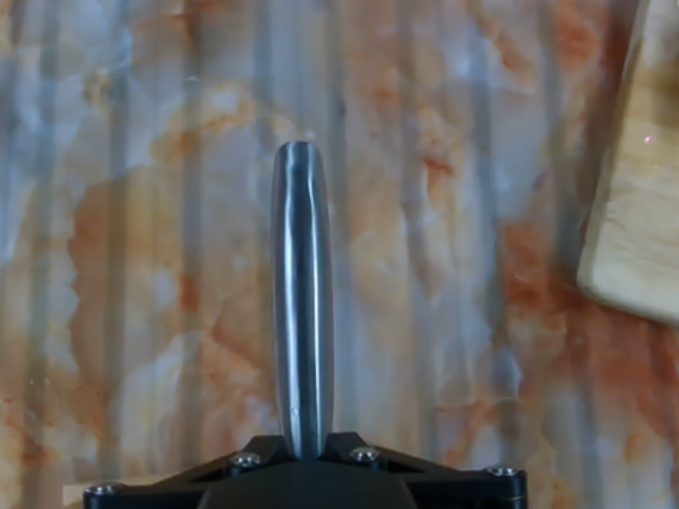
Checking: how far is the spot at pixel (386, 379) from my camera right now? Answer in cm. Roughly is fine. Roughly 35 centimeters
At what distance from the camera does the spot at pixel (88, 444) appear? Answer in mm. Roughly 342 millimeters
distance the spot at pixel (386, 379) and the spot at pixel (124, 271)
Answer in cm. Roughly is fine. Roughly 15 centimeters
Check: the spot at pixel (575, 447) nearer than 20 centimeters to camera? Nope
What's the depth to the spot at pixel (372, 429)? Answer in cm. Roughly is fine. Roughly 35 centimeters
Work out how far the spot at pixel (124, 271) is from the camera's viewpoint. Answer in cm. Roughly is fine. Roughly 36 centimeters
